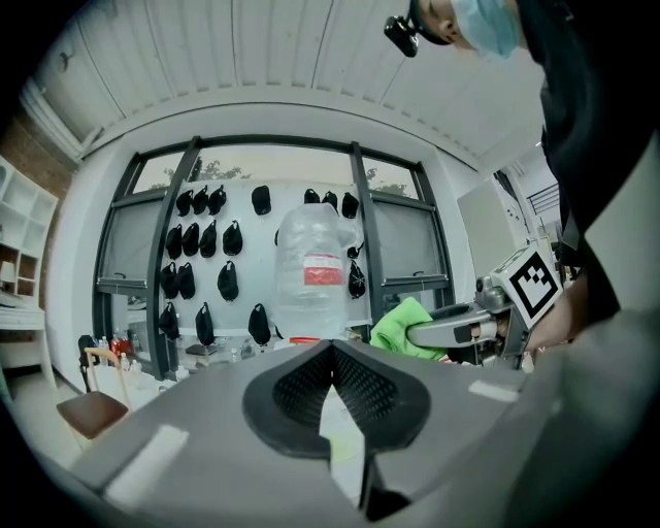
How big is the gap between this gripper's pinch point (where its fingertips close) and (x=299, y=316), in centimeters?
37.7

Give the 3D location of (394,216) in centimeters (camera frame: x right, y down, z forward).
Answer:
(60.8, -43.3, 134.8)

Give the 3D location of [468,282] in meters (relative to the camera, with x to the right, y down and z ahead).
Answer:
(1.257, 0.177, 1.113)

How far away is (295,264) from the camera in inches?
18.80

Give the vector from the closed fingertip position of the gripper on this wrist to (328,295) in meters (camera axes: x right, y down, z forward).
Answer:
(-0.010, 0.050, 0.367)

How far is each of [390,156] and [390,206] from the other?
2.663 ft

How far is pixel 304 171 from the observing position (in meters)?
1.323

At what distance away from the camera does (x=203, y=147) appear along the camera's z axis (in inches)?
44.97

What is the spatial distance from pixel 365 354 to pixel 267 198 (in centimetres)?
126.7

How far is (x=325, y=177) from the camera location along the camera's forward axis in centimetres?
135.2

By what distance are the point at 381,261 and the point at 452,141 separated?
2153 millimetres

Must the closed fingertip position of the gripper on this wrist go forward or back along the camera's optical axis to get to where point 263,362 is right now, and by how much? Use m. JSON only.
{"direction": "back", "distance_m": 0.035}

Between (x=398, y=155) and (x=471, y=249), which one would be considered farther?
(x=398, y=155)

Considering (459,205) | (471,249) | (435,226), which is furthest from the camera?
(435,226)

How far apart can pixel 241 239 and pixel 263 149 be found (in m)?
1.018

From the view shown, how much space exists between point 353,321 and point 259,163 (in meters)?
1.627

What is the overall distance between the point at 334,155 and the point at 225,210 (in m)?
1.212

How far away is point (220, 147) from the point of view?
3.925 ft

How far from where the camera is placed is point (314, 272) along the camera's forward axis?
18.63 inches

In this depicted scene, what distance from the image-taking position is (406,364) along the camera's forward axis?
6.9 centimetres

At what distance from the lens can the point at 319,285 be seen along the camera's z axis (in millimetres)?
470

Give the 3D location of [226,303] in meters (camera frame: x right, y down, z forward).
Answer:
(-0.715, 0.288, 0.948)

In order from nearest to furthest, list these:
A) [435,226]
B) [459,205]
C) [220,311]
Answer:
[220,311] < [459,205] < [435,226]

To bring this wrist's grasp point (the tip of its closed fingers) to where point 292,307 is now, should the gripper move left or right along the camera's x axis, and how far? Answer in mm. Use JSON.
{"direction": "left", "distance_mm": 121}

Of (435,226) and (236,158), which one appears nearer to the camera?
(236,158)

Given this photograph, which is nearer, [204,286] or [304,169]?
[204,286]

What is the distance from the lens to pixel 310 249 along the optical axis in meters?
0.486
